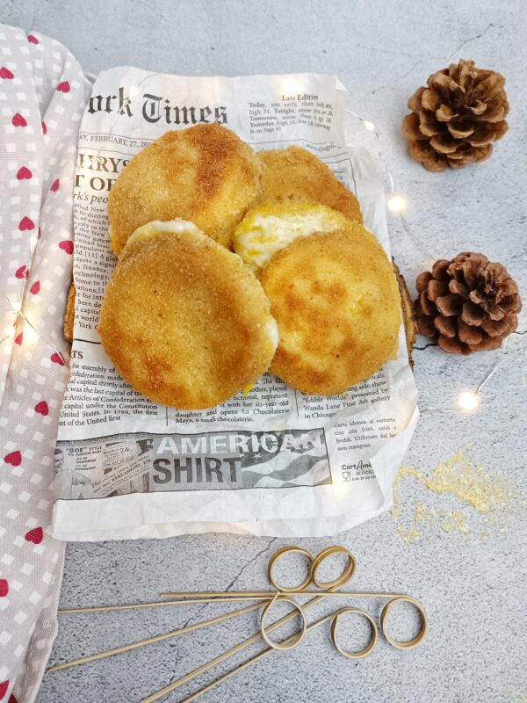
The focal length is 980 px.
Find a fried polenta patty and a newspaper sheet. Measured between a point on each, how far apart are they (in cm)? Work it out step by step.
Fried polenta patty: at (185, 318), depth ≈ 42.6 cm
Newspaper sheet: at (242, 433), depth ≈ 45.2 cm
Offset across the image ≈ 5.7 cm
Depth offset = 45.2 - 42.6 = 2.6 cm
Distance = sqrt(offset across the image^2 + depth offset^2) = sqrt(5.7^2 + 2.6^2) = 6.3 cm
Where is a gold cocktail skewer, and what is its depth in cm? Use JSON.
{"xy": [151, 640], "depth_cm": 44.3}
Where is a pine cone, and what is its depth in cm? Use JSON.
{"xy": [456, 117], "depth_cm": 50.2}
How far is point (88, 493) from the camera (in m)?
0.434
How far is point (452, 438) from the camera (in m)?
0.483
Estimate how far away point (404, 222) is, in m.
0.510
